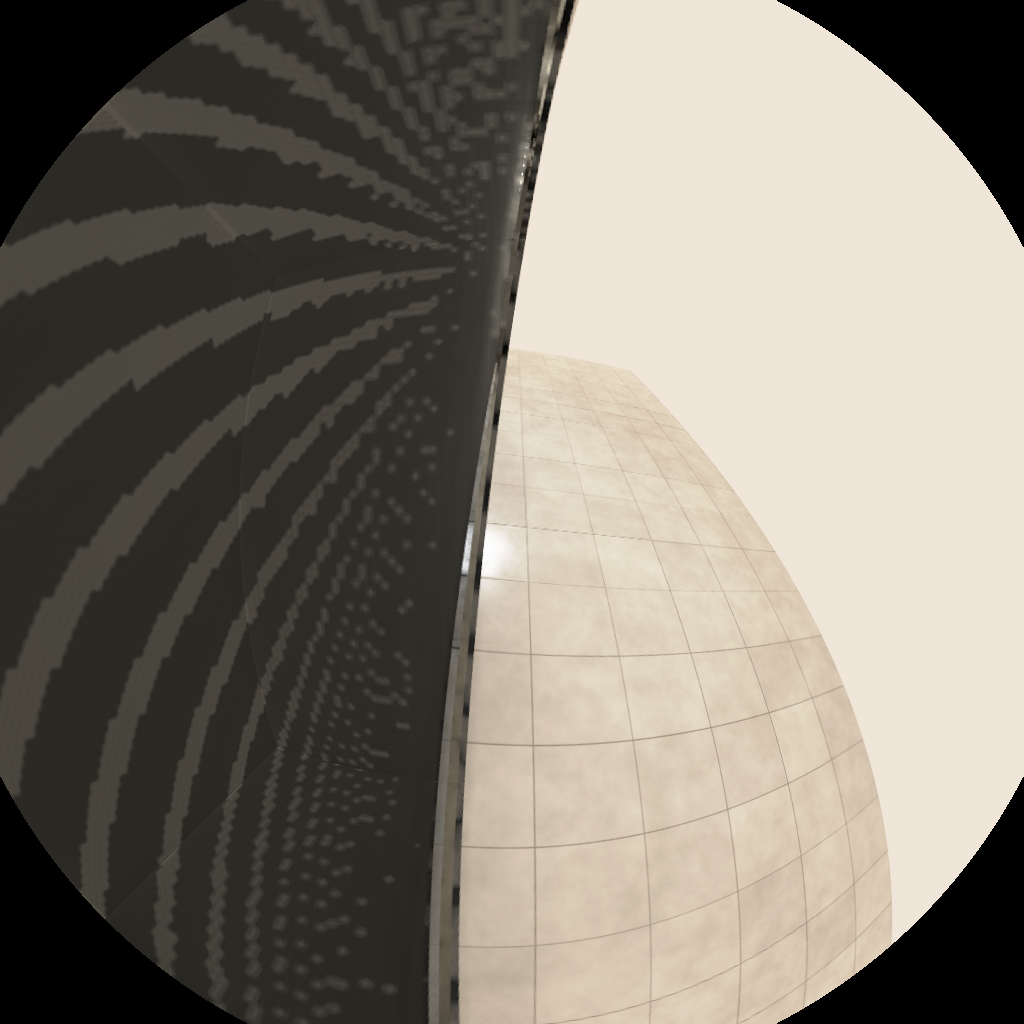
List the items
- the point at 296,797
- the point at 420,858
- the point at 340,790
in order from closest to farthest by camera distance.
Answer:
the point at 296,797
the point at 340,790
the point at 420,858

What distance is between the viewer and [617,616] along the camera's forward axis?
1189 mm

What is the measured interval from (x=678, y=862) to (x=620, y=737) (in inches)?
17.93

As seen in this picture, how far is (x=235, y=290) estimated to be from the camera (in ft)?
0.127

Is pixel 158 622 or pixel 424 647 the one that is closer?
pixel 158 622

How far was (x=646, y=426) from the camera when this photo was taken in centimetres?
265.1

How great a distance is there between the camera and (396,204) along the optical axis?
0.092 m

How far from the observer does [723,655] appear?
108.2 cm

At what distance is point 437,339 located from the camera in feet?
0.773

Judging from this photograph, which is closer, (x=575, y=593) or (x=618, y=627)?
(x=618, y=627)

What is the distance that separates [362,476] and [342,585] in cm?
4.4

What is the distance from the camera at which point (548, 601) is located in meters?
1.207

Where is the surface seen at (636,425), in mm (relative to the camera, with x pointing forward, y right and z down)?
(2624, 1005, -698)

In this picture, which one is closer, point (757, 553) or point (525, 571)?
point (525, 571)

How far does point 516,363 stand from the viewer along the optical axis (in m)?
3.470

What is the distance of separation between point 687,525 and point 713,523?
0.704ft

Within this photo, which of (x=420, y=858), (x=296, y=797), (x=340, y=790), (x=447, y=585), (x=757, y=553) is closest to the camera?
(x=296, y=797)

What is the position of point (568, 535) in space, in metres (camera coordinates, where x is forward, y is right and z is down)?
(1.493, 0.245, 0.102)

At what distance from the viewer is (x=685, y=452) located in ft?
7.883

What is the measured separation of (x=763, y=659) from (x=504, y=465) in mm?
1574

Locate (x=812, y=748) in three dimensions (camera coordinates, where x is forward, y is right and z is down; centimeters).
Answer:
(73.7, 114.1, 89.8)

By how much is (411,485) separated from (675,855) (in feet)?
3.700

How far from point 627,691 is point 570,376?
3137 mm
